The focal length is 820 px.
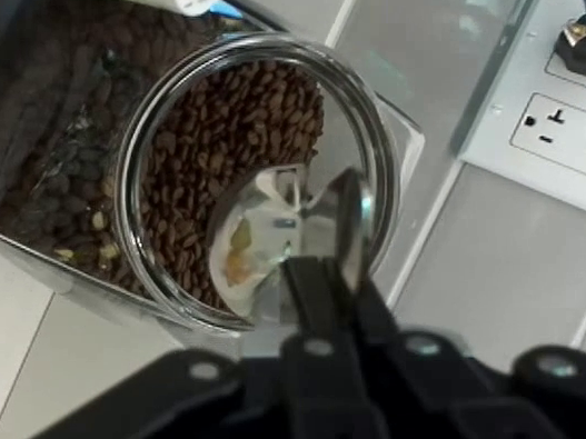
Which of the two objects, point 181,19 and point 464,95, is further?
point 464,95

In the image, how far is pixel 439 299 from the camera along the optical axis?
1.692 feet

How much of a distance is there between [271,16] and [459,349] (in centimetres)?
24.5

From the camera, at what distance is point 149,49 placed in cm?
31.7

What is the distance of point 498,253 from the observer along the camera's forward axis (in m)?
0.511

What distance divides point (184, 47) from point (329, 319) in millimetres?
203

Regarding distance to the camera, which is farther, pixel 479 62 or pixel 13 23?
pixel 479 62

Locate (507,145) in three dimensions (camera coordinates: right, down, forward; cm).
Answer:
(12.5, -4.4, 50.7)

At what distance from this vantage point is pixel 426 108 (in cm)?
52.1

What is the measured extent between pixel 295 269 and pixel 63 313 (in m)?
0.415

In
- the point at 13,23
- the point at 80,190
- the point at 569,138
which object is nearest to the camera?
the point at 80,190

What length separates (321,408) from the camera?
0.347ft

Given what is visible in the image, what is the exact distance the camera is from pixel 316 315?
144mm

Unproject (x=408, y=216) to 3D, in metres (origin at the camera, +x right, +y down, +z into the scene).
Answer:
(0.070, -0.002, 0.520)

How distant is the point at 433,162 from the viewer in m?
0.520

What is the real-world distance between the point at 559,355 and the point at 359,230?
1.94 inches

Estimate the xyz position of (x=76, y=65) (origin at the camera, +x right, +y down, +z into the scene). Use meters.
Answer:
(-0.086, -0.062, 0.317)

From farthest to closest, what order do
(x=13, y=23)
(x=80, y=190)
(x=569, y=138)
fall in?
(x=569, y=138)
(x=13, y=23)
(x=80, y=190)

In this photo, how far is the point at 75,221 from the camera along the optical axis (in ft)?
1.054

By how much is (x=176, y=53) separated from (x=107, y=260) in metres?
0.088

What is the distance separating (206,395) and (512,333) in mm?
422

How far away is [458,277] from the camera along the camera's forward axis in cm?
51.5

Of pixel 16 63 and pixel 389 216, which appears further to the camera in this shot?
pixel 389 216
